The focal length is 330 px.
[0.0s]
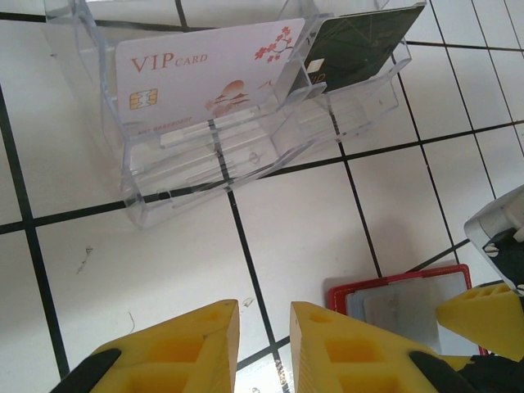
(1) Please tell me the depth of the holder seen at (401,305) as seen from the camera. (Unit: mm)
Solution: Depth: 229 millimeters.
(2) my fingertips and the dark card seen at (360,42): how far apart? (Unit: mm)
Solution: Distance is 163 millimeters.
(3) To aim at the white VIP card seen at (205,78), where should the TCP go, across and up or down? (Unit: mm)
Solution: That's 25 millimeters left and 57 millimeters up.
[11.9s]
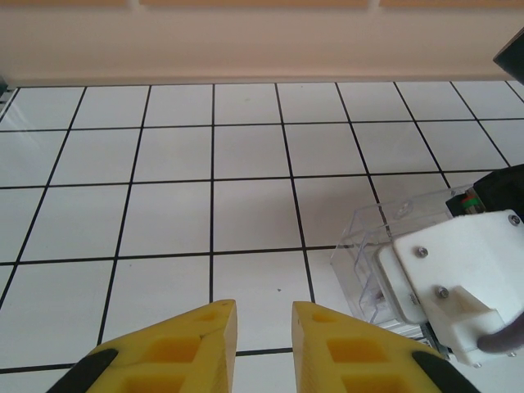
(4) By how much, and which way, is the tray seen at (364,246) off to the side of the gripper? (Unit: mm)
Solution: That's 112 millimeters right.
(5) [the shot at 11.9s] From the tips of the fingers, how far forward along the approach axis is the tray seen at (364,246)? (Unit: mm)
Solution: Approximately 227 millimeters.
